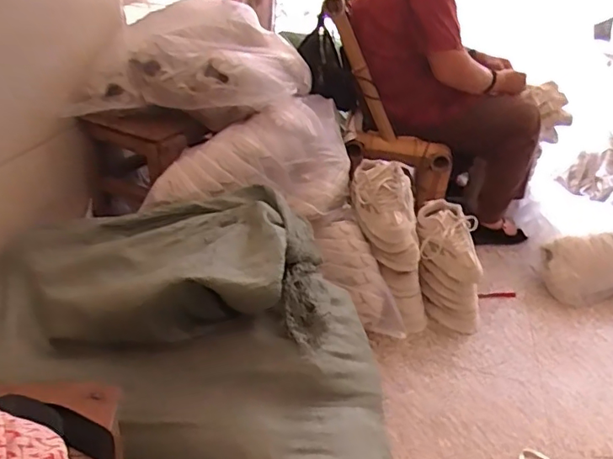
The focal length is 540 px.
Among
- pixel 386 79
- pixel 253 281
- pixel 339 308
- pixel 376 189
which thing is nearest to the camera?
pixel 253 281

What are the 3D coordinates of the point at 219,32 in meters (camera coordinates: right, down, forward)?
(-0.178, -0.404, 1.110)

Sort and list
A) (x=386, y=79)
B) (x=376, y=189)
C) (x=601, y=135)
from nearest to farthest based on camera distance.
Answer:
(x=376, y=189) < (x=386, y=79) < (x=601, y=135)

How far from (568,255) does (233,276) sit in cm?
114.7

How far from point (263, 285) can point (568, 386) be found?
885mm

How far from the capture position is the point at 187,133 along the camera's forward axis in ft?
3.793

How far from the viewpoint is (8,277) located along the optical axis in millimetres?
927

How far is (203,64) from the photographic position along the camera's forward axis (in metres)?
1.079

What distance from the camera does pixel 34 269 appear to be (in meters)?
0.902

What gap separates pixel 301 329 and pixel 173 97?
0.558m

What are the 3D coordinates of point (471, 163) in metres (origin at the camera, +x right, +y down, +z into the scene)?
(0.575, -0.231, 1.870)

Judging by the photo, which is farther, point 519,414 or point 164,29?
point 519,414

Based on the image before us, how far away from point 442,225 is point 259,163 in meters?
0.501

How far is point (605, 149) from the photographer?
198.7 centimetres

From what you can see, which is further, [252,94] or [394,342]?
[394,342]

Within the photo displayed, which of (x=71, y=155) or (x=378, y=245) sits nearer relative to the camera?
(x=71, y=155)

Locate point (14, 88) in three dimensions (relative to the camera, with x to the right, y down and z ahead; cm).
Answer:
(-55.6, -26.9, 104.5)

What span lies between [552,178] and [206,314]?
65.17 inches

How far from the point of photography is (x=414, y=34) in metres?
1.410

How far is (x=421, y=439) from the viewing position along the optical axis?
43.21 inches

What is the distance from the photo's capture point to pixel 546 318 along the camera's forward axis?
1460mm

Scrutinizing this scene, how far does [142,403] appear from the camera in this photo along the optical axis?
2.515ft

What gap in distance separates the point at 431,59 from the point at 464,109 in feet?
0.688
